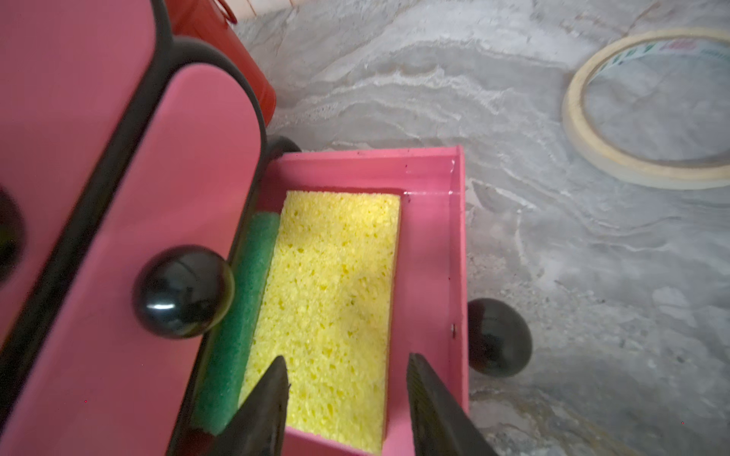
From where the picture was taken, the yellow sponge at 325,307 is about 145 mm away.
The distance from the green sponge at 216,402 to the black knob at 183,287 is 85 mm.
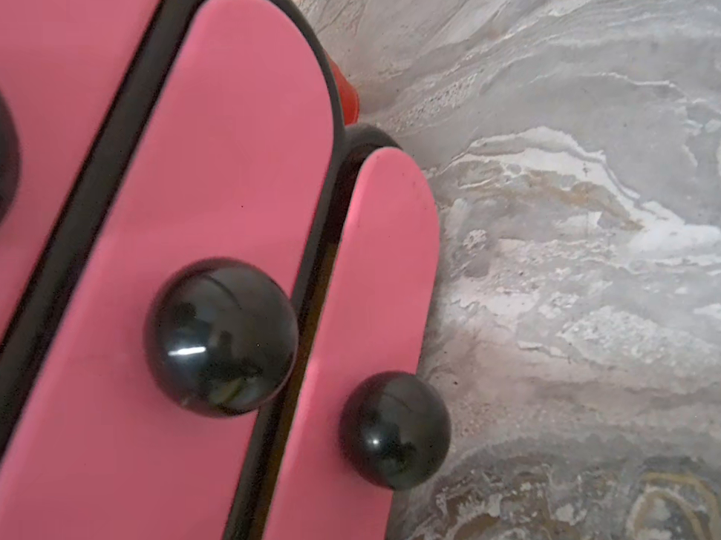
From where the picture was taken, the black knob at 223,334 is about 94 mm away.
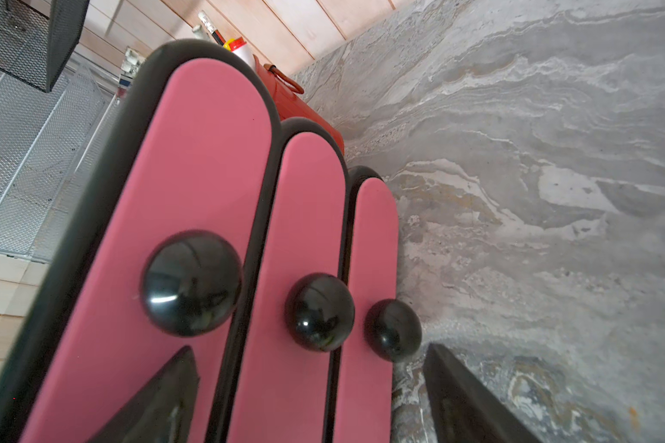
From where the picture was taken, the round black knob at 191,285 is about 79 mm away.
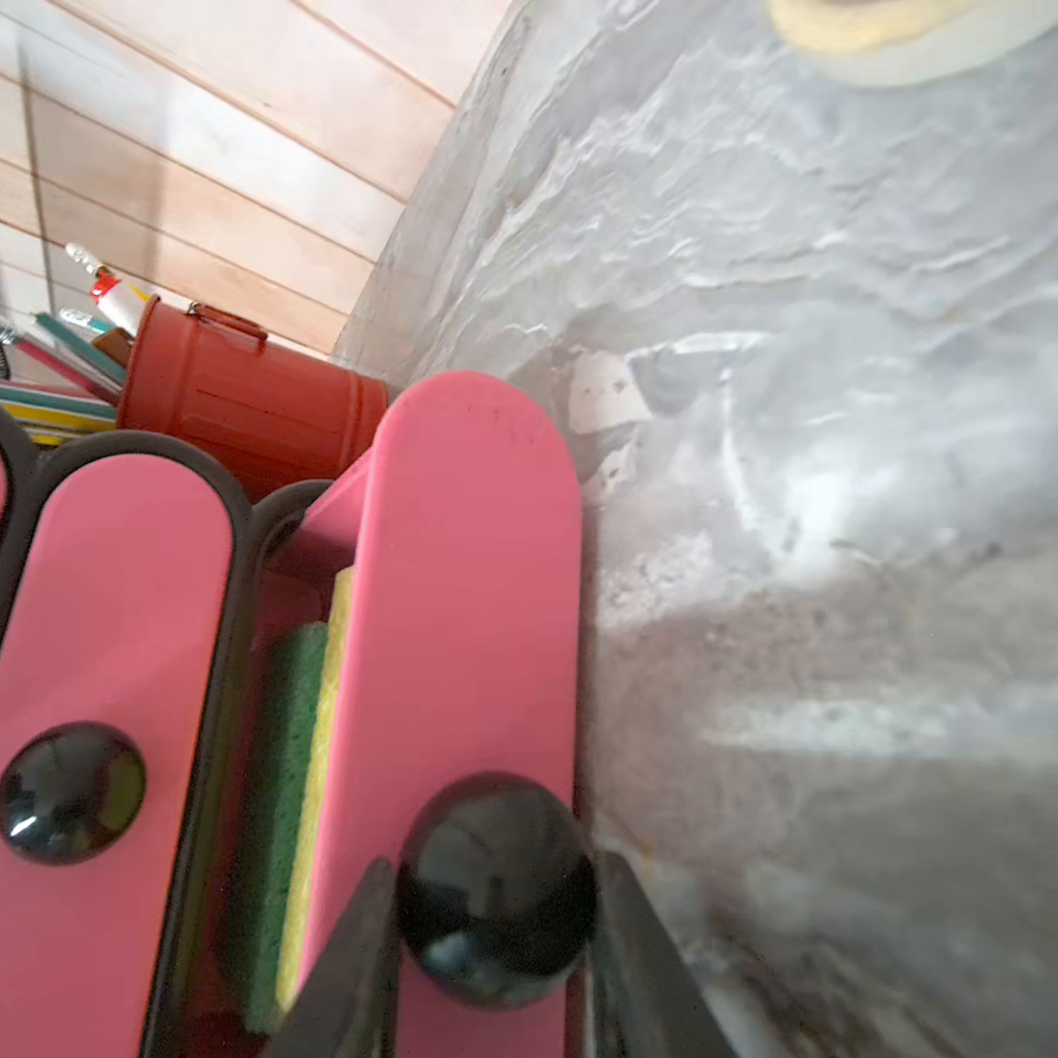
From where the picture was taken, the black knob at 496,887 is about 82 mm away.
